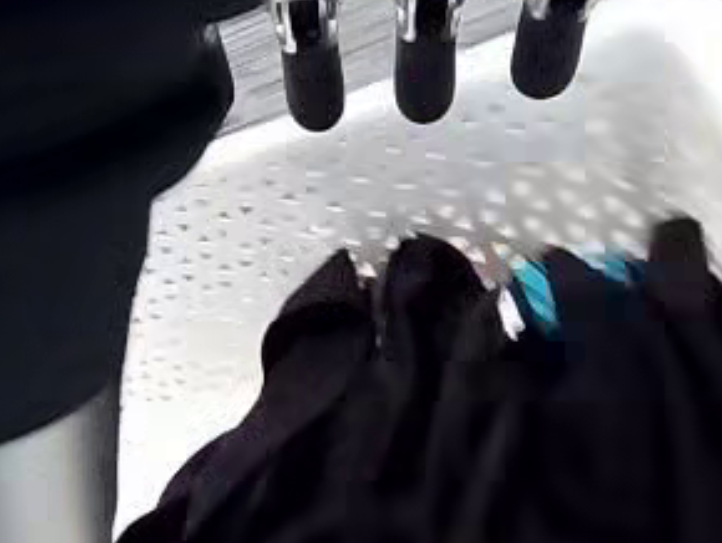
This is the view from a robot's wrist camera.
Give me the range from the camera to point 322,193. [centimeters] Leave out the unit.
31.4
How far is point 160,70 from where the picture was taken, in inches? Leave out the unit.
2.4
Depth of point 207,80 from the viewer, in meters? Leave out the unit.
0.066
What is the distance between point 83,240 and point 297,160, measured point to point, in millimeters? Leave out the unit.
246
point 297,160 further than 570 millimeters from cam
No
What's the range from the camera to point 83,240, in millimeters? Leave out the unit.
63
